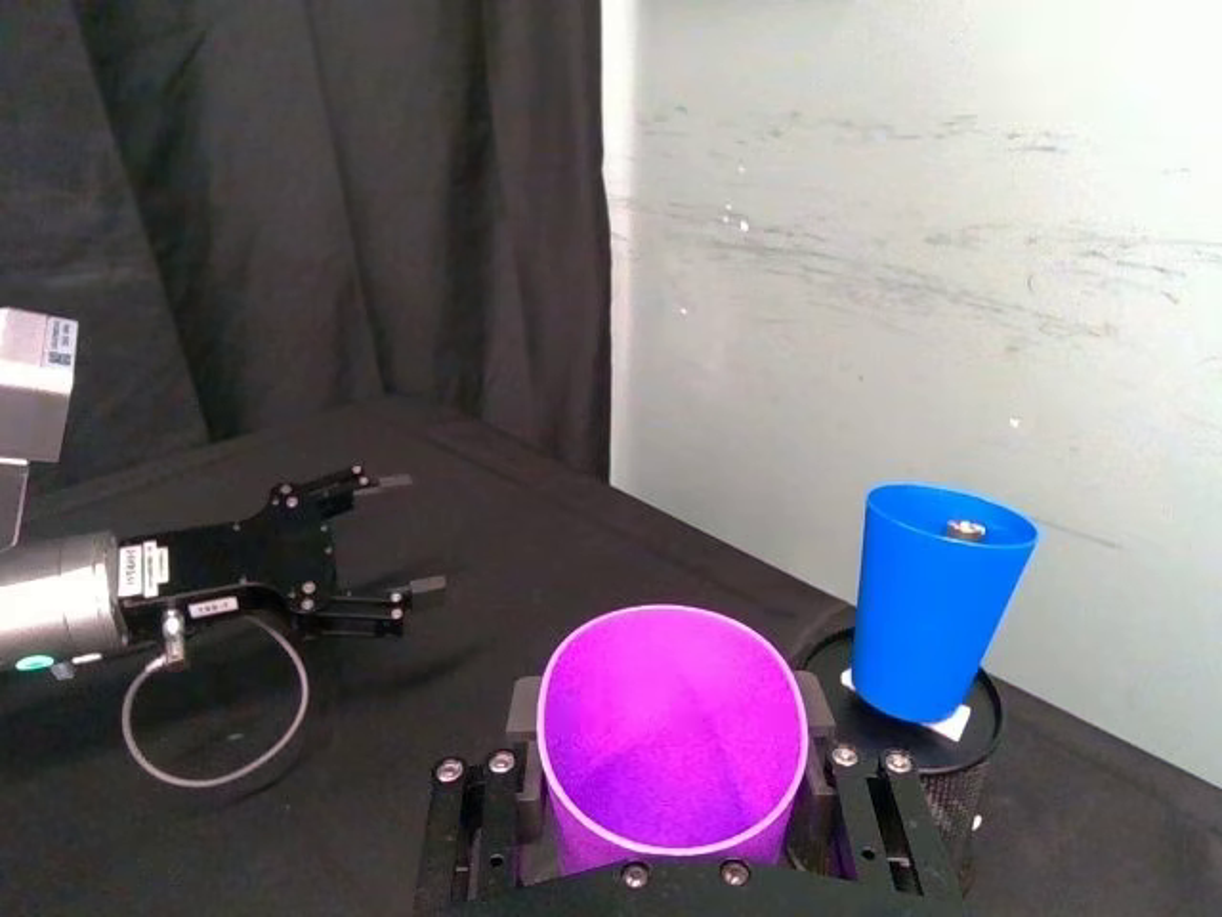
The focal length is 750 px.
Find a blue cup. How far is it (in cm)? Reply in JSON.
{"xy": [936, 587], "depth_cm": 27.2}
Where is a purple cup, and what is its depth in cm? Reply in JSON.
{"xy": [673, 715], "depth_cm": 16.8}
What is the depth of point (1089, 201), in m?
0.59
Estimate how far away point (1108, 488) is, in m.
0.65
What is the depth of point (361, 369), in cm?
86.7
